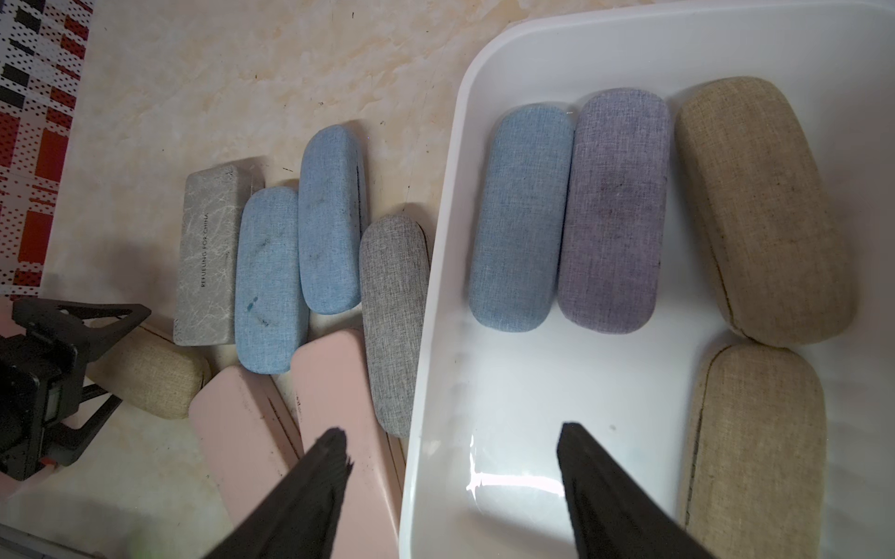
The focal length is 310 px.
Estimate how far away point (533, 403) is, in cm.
23.9
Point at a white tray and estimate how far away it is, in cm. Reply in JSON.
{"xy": [501, 387], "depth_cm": 24.6}
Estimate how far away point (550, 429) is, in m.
0.233
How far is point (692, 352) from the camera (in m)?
0.218
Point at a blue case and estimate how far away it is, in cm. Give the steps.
Location: (271, 309)
Edge pixels: (271, 187), (271, 373)
Size in the image = 373 − 187 = 186 px
True size ≈ 16.2 cm
Distance from the camera = focal length × true size / size in the image = 310 × 16.2 / 186 = 27.0 cm
